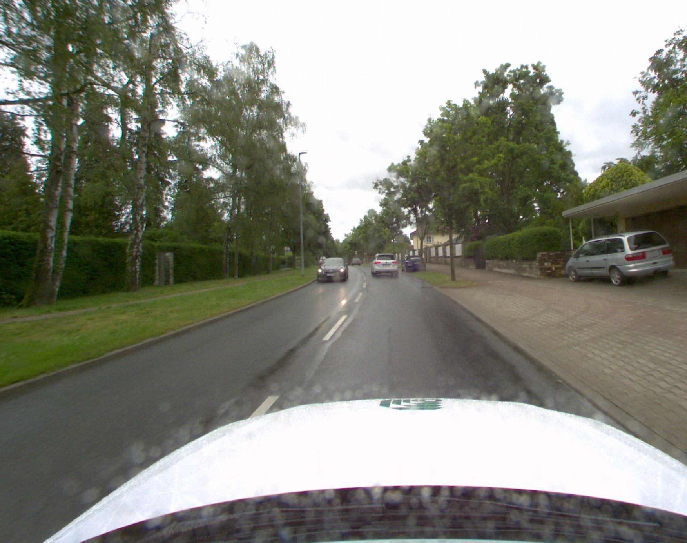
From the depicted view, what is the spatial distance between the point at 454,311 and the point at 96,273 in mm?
17088

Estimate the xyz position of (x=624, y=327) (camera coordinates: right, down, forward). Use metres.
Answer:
(4.83, 0.97, 5.86)

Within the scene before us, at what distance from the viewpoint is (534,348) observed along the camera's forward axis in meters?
5.51

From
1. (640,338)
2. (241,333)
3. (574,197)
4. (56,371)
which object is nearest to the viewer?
(640,338)

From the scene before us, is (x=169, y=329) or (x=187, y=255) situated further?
(x=187, y=255)

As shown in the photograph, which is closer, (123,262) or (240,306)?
(240,306)

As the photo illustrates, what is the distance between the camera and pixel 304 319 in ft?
31.7

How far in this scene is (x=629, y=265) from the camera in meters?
11.0

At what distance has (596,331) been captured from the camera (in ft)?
19.2

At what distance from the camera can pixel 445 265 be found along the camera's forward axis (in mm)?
34152

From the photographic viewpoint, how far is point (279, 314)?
10.8 metres

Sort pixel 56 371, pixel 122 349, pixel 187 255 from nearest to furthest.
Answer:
1. pixel 56 371
2. pixel 122 349
3. pixel 187 255

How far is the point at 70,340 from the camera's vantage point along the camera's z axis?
7311mm

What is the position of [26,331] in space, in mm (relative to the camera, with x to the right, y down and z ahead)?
(-5754, 1084, 8247)

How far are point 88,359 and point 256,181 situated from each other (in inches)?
946

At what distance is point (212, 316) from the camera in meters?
10.3

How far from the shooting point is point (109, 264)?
20605 mm

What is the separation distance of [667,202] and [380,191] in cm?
1886

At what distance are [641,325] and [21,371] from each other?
9097 mm

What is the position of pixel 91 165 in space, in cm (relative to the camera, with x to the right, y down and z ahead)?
(-1098, -476, 1896)

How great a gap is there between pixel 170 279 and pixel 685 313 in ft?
85.9

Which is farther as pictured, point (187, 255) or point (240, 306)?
point (187, 255)

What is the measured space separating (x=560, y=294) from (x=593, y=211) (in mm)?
8492
